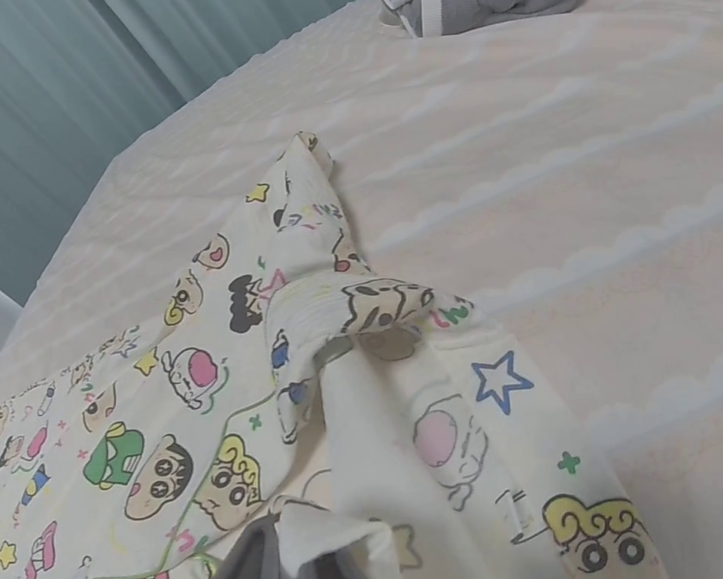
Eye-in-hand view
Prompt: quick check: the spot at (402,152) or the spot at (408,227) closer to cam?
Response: the spot at (408,227)

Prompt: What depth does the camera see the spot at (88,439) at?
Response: 9.2 in

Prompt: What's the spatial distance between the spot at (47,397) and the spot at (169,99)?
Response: 52.1 in

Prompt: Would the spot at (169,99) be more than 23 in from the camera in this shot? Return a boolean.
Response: true

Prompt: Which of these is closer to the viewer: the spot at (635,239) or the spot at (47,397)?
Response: the spot at (635,239)

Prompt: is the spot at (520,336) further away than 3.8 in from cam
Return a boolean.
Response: true

